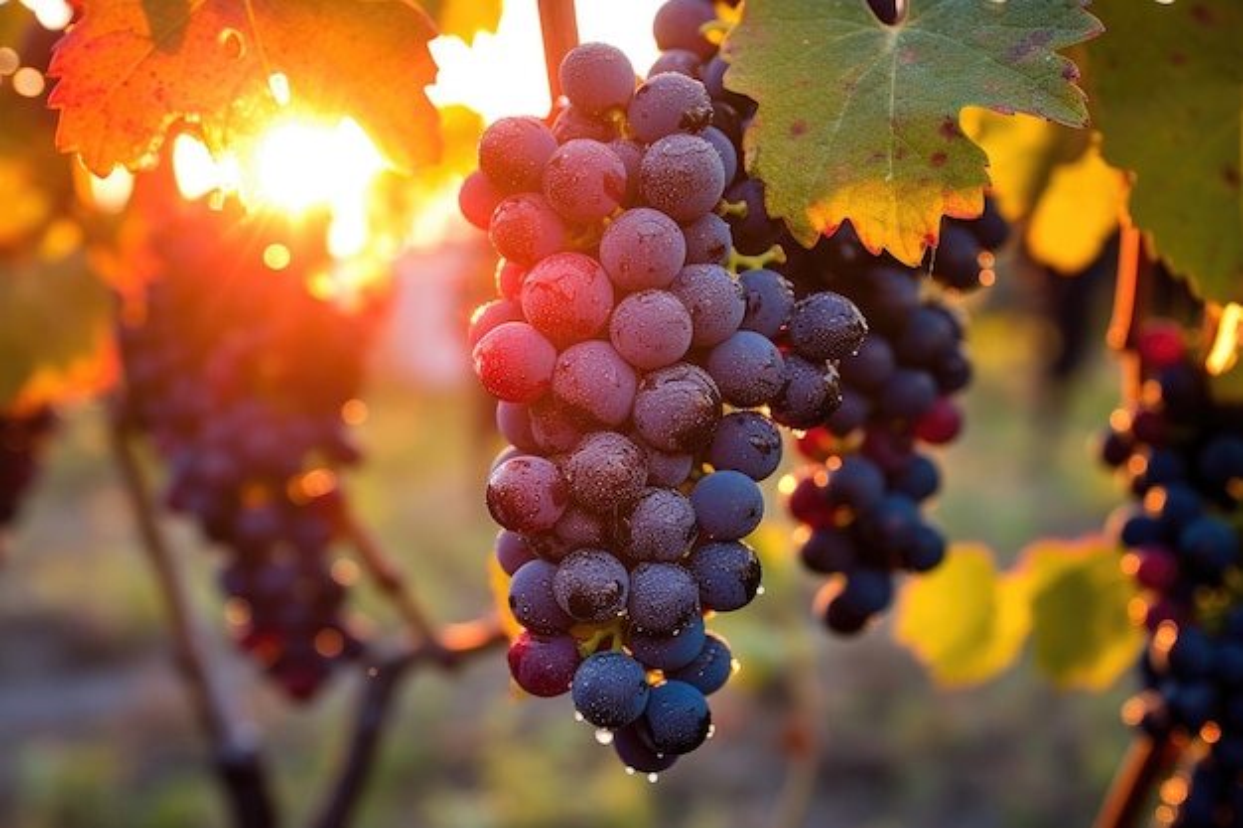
Operator: How broad is the purple grape @ column 566, row 296? Roughly is fine.
Robot: 18 millimeters.
Operator: How broad is the hanging grape bunch @ column 634, row 394?
A. 128 millimeters B. 70 millimeters
Robot: B
Operator: Camera distance of the hanging grape bunch @ column 634, row 394?
A. 258 millimeters B. 944 millimeters C. 397 millimeters D. 613 millimeters
Robot: C
Operator: Work out how far the purple grape @ column 566, row 296 is from the camera's viewpoint.
A. 393 millimeters B. 921 millimeters C. 257 millimeters D. 602 millimeters
Robot: A
Operator: The green grape leaf @ column 1081, row 610 is how far from the camera?
A. 326 millimeters B. 628 millimeters
Robot: B
